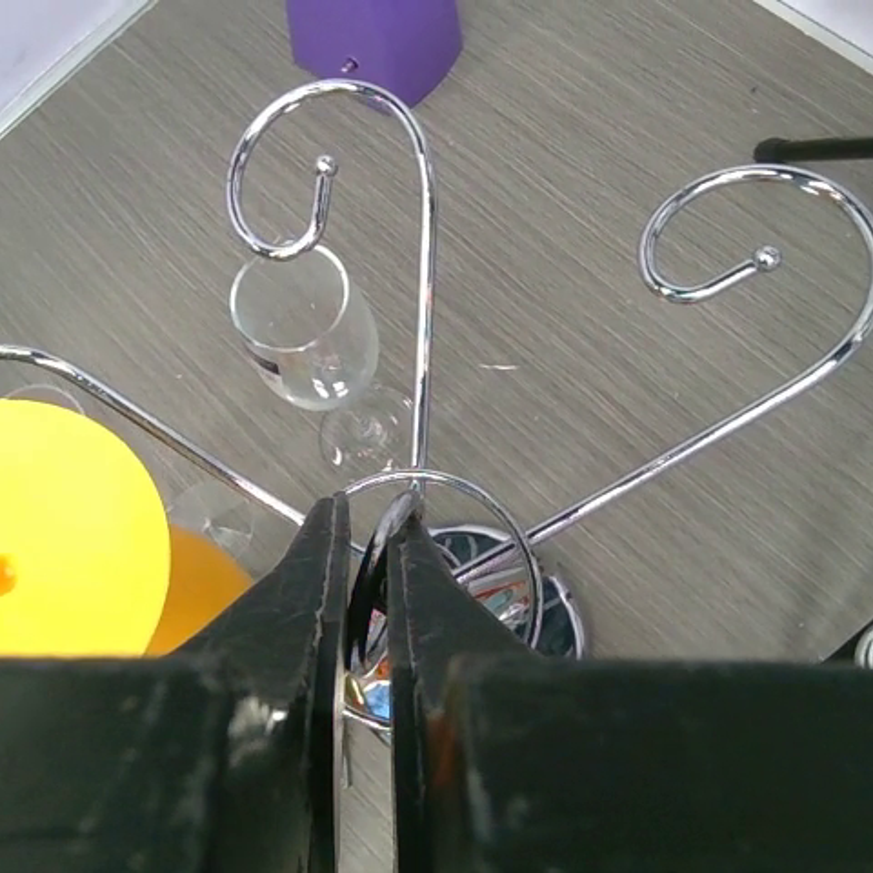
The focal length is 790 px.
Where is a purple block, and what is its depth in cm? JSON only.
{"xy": [384, 44], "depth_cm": 52.6}
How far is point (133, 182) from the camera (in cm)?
60.1
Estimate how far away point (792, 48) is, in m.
0.551
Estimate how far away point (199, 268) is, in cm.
57.2
